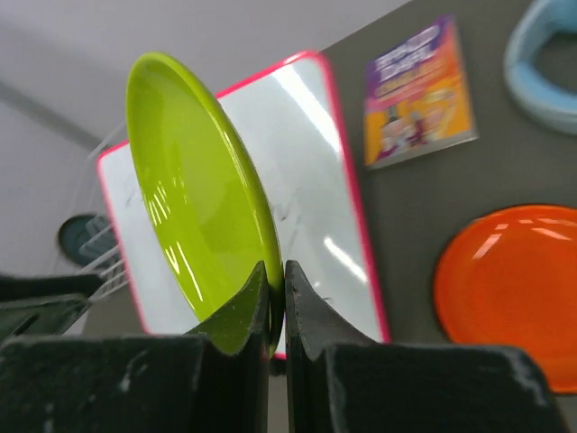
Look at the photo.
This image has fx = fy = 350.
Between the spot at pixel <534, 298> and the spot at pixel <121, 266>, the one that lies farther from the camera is the spot at pixel <121, 266>.
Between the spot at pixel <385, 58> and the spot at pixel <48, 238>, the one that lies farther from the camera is the spot at pixel <48, 238>.
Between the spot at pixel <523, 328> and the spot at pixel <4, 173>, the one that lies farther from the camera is the spot at pixel <4, 173>.
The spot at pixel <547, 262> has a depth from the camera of 29.4 cm.
